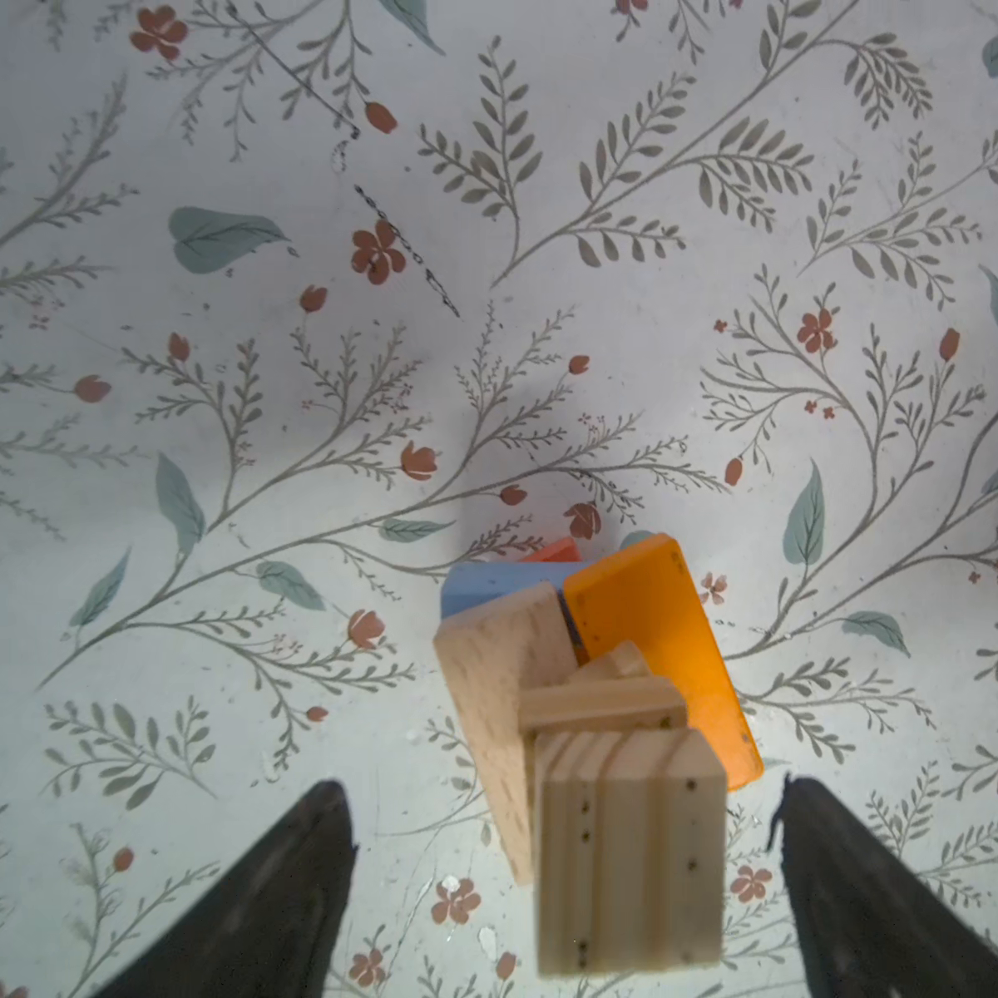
Q: Relative to the gripper, how far over to the left or right is the small plain wood block seen at (629, 788)?
A: It's 0.9 cm right.
Q: What's the vertical misalignment between the gripper heading and the small plain wood block seen at (629, 788), seen in the wrist cam?
A: The small plain wood block seen at (629, 788) is 1.5 cm up.
